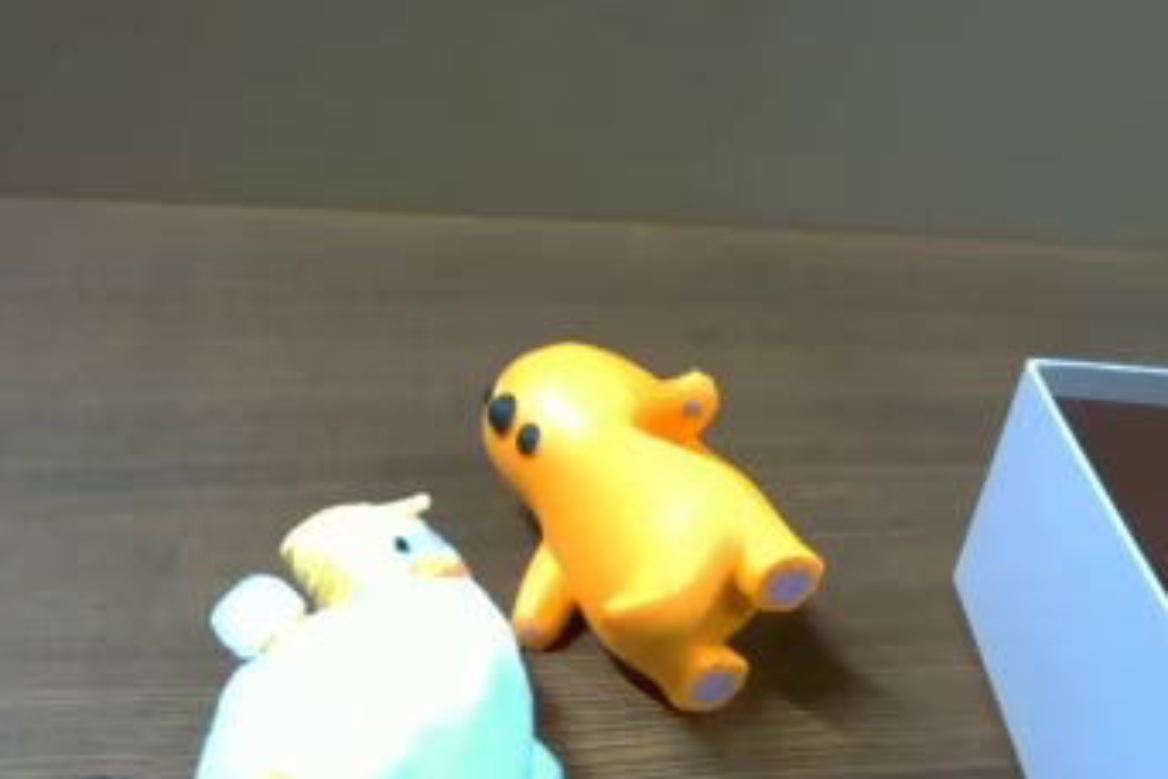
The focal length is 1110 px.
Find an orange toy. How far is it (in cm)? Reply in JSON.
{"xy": [667, 555], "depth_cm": 30.6}
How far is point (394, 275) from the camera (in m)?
0.539
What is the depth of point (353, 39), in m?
0.543
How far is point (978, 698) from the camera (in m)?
0.349
